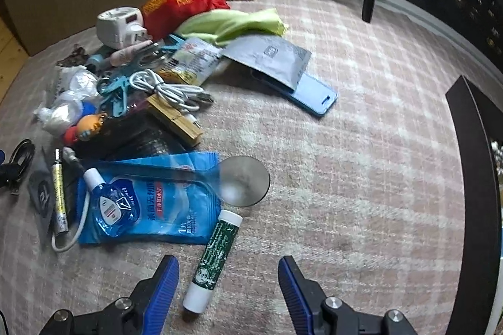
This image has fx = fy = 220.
Q1. What's the green-and-white tube's width?
A1. 0.015 m

Q2. So how far away from us is the green-and-white tube in this picture?
A2. 0.136 m

